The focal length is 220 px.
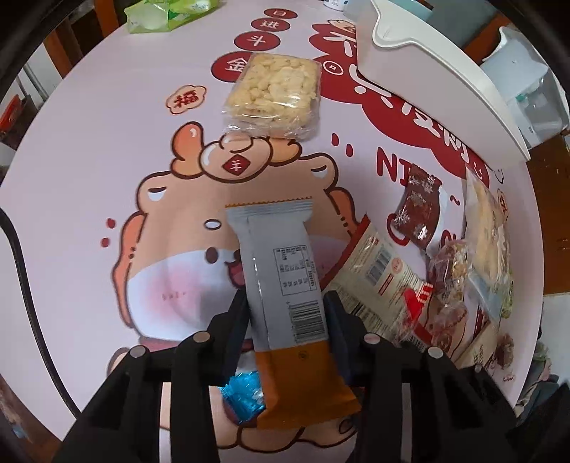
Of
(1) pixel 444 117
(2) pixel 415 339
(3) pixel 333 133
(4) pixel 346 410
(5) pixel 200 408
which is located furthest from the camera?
(1) pixel 444 117

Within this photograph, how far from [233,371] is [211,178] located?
0.122 meters

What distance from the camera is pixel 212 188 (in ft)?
0.469

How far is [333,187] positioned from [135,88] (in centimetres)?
22.3

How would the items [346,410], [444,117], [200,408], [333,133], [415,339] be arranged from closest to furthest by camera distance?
[200,408] < [346,410] < [415,339] < [333,133] < [444,117]

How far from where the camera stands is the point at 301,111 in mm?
133

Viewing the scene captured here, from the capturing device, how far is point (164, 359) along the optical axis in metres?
0.069

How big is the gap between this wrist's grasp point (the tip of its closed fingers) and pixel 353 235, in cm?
6.3

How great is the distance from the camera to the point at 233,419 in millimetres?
116

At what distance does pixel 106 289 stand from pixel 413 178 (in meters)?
0.270

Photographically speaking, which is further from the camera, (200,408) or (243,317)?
(243,317)

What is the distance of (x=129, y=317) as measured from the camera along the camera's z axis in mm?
117

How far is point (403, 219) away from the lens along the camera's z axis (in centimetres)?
15.8

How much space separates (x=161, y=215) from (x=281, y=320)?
104 millimetres

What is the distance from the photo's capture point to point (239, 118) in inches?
5.38

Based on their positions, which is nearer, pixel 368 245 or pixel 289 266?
pixel 289 266

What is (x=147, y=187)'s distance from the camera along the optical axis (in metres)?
0.134

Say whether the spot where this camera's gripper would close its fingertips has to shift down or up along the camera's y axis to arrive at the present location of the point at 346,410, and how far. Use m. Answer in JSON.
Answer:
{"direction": "down", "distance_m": 0.050}

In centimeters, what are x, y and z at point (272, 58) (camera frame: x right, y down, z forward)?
(-0.9, -15.7, 14.1)

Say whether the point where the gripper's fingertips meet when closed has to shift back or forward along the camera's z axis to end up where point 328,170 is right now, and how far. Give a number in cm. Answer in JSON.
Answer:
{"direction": "forward", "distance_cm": 3.2}

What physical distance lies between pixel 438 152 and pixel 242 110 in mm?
228

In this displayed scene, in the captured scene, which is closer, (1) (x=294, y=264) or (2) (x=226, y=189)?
(1) (x=294, y=264)

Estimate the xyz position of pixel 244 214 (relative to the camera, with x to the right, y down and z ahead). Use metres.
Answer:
(-0.023, -0.016, 0.128)

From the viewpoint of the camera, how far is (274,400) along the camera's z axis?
0.278 feet

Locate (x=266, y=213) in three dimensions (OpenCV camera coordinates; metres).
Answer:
(-0.010, -0.016, 0.127)

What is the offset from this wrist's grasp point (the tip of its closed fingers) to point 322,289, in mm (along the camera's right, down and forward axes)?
(25, -4, 3)

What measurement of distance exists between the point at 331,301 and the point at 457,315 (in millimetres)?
140
